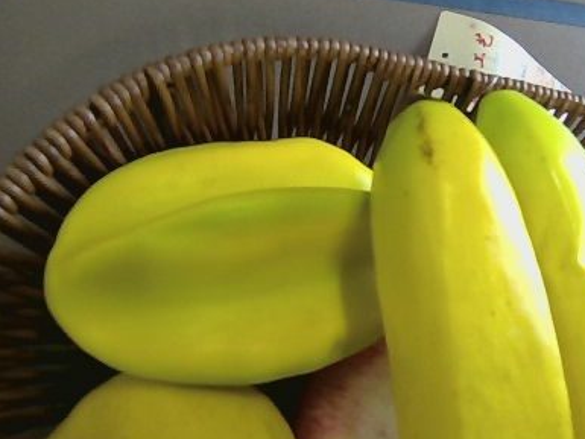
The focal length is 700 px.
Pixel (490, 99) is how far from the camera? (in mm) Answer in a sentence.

Seen from the camera, pixel (490, 99) lies at a depth of 187 millimeters.

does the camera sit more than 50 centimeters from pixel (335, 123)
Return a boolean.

false

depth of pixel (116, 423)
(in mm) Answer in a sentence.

Pixel (116, 423) lies at roughly 172 millimeters from the camera.

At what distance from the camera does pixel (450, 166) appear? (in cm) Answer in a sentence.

Pixel (450, 166) lies at roughly 16 centimeters from the camera.

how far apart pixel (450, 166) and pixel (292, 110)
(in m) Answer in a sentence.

Going straight from pixel (450, 166) to pixel (292, 110) covers 0.08 meters.

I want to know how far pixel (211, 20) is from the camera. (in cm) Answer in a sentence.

Pixel (211, 20) sits 25 centimeters from the camera.

